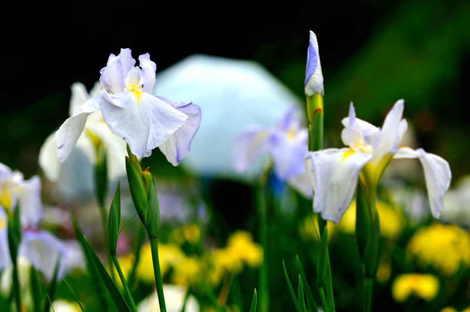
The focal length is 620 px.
(1) How much is the distance from the iris petal @ x=333, y=179 to pixel x=1, y=179? Report lengths in centimetres. Return JSON.
Solution: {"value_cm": 39.7}
(2) Depth estimate for the drooping white petal @ x=140, y=119, please. Report lengths in centimetres. Return JSON.
Solution: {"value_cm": 55.3}
(3) Tell me the distance from the camera to the iris petal @ x=333, y=179. Report lengths in centimetres. Return JSON.
Solution: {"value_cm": 55.8}
(4) Camera distance of the white iris flower @ x=368, y=163? Report lengths in centimetres. Return JSON.
Solution: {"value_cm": 61.6}
(5) Range to pixel x=15, y=236? Report lengths in centimetres. Return JSON.
Solution: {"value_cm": 68.7}
(6) Between pixel x=94, y=128 and pixel x=375, y=156, which is further from where the shot was taken? Return JSON.
Solution: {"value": "pixel x=94, y=128"}
(7) How far do you reckon the white iris flower @ x=368, y=163 is from the drooping white petal @ x=140, y=119? Report lengths in centimetres. Return JSON.
Solution: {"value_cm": 22.9}
